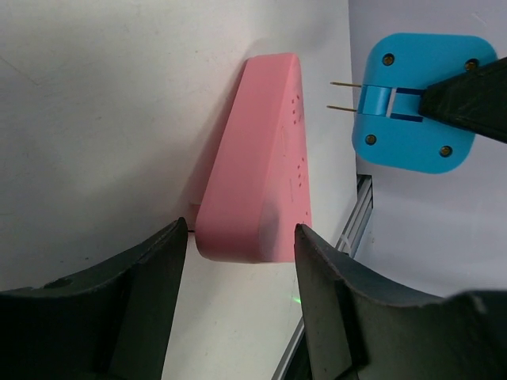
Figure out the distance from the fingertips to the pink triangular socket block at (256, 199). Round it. That's about 2 cm.
